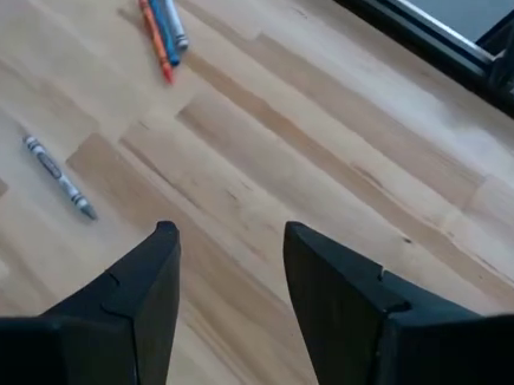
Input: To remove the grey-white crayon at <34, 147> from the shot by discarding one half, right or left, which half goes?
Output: left
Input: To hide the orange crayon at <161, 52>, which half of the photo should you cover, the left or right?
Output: left
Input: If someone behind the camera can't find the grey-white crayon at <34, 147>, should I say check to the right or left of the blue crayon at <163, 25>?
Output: left
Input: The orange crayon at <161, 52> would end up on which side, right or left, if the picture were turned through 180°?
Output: right
